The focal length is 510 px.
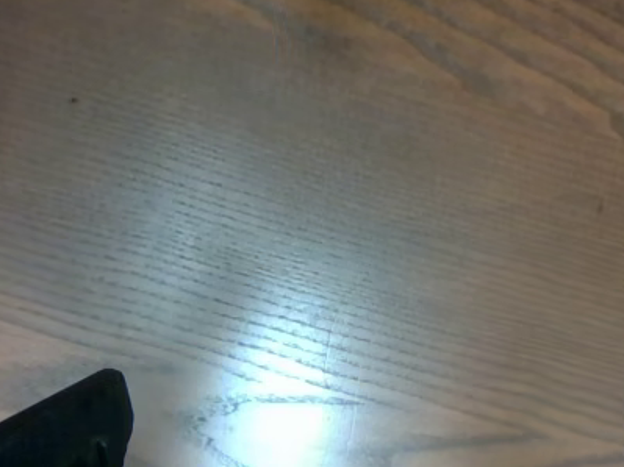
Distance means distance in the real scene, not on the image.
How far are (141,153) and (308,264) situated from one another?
0.097m

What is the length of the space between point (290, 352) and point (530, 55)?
19.7 centimetres

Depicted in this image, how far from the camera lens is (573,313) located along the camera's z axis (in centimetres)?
27.2

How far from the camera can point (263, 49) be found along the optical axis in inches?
9.17

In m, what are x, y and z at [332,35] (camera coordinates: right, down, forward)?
(0.010, -0.090, 0.230)

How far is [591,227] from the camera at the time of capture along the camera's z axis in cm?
25.5

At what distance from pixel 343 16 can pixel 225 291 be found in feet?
0.485

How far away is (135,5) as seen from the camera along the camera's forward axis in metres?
0.229

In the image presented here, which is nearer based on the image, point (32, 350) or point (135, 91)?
point (135, 91)

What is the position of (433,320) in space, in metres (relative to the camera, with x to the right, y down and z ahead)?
(0.068, 0.048, 0.275)

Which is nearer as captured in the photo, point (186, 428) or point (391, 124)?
point (391, 124)

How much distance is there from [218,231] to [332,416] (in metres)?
0.126

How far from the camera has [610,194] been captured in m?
0.249

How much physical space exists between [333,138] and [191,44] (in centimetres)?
7.6

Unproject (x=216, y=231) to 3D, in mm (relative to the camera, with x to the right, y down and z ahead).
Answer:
(-46, -1, 262)

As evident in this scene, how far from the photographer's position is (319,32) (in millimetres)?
230

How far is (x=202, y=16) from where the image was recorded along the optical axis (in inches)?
9.05

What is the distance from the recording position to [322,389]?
29.0 cm

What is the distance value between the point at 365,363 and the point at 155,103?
17.2 centimetres

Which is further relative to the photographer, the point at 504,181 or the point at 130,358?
the point at 130,358

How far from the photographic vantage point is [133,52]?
0.773 feet
